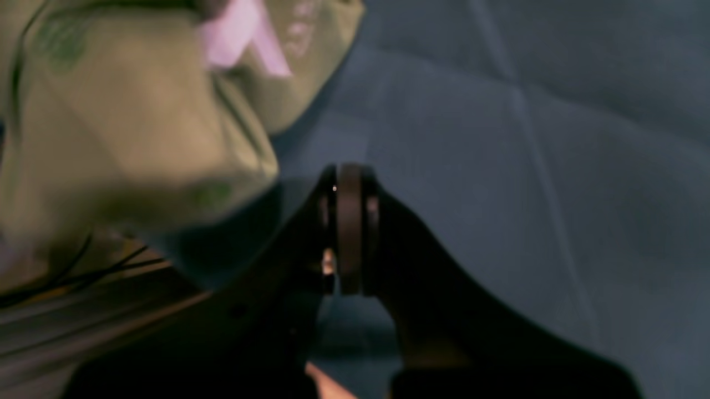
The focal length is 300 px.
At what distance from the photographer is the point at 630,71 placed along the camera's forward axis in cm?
9.8

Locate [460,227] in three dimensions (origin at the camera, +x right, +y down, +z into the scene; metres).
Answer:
(0.041, 0.011, 0.120)

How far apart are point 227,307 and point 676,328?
13.7 cm

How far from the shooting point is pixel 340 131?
13.8 cm

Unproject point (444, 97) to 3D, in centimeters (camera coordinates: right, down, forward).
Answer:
(3.6, -4.1, 12.2)

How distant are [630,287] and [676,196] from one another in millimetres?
33

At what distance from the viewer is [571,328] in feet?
0.359

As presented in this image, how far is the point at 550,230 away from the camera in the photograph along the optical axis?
10.8 centimetres

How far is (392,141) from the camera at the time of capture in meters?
0.130

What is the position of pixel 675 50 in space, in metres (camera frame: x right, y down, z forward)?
(0.101, -0.047, 0.093)

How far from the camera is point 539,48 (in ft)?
0.351

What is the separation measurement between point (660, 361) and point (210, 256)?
180 mm

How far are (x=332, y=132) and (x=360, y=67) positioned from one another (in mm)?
31

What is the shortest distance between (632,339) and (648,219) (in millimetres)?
42

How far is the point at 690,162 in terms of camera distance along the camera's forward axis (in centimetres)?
9.4

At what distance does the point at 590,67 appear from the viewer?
0.102 m

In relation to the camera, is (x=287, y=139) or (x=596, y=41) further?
(x=287, y=139)

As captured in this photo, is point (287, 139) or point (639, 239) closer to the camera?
point (639, 239)

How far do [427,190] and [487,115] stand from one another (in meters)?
0.036

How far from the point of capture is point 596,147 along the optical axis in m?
0.103

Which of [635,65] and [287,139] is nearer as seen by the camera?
[635,65]
